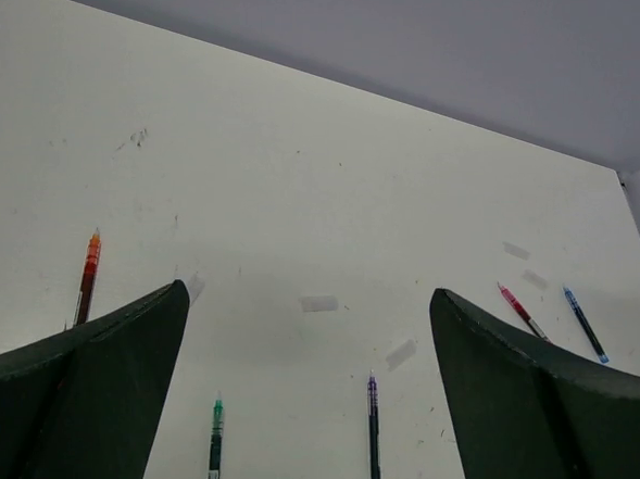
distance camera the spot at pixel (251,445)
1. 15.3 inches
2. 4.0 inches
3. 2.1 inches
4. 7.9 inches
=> 1.
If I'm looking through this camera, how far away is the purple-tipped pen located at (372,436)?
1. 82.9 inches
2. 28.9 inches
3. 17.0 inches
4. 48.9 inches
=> 3.
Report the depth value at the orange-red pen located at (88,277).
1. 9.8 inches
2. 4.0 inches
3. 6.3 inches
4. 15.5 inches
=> 4.
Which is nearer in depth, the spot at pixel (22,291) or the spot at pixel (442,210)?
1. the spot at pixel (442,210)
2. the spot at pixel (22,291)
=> 2.
